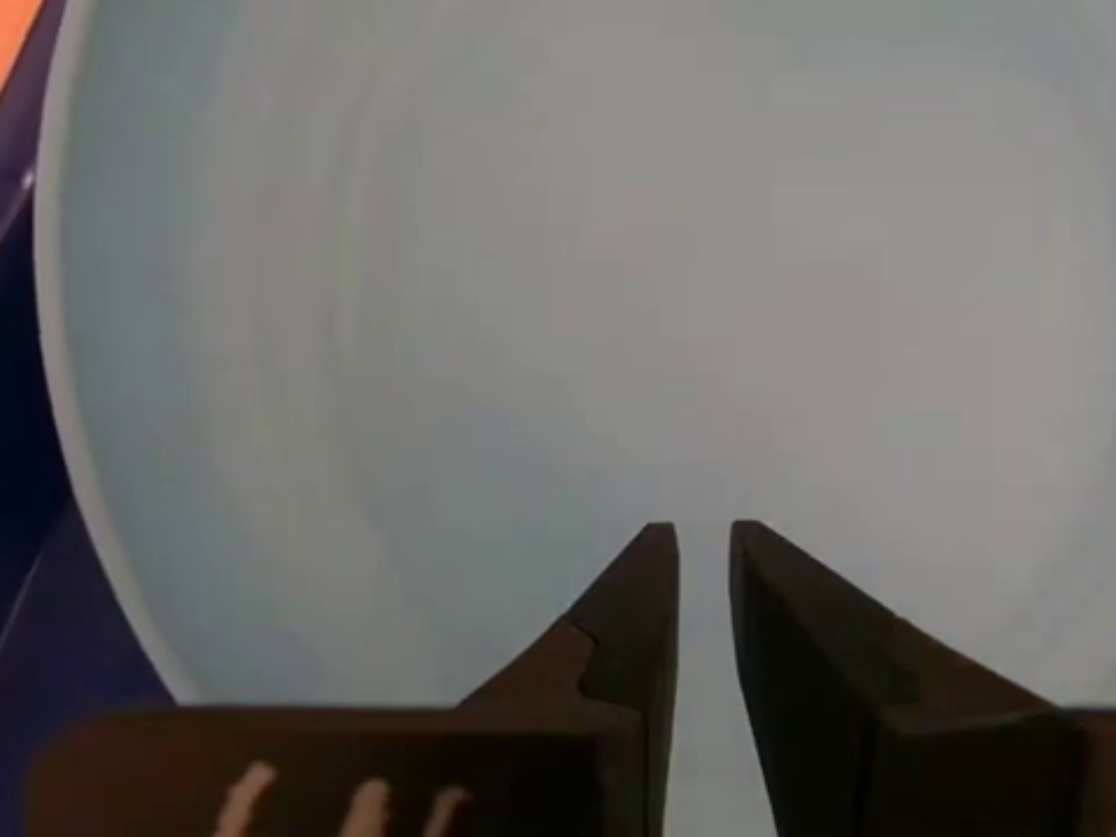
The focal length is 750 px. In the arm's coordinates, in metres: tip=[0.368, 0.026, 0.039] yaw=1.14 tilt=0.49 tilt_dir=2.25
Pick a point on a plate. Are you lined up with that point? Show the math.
Plate: pixel (526, 275)
Where the gripper would land: (635, 530)
Offset right in the picture ≈ -0.022 m
Offset up in the picture ≈ 0.048 m
Picture right, in the arm's axes = (cos(yaw), sin(yaw)) = (cos(1.14), sin(1.14)) = (0.418, 0.909)
Picture up, in the arm's axes = (-sin(yaw), cos(yaw)) = (-0.909, 0.418)
Move = offset right · picture right + offset up · picture up = -0.022 · (0.418, 0.909) + 0.048 · (-0.909, 0.418) = (-0.053, 0.000) m
Target = tip + move = (0.368, 0.026) + (-0.053, 0.000) = (0.315, 0.026) m
Length of the move = √((-0.053)² + 0.000²) = 0.053 m
Lined up (within 0.02 m)? 0.053 ≥ 0.02, so no
